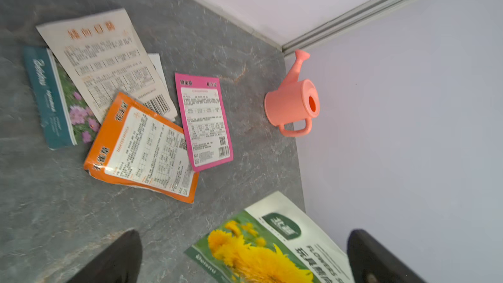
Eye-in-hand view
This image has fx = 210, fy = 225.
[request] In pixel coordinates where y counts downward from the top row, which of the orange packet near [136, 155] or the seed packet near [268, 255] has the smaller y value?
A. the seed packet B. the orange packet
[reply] B. the orange packet
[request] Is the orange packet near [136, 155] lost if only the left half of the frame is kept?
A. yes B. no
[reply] B. no
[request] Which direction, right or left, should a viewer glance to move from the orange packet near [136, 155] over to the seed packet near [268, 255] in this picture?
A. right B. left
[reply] A. right
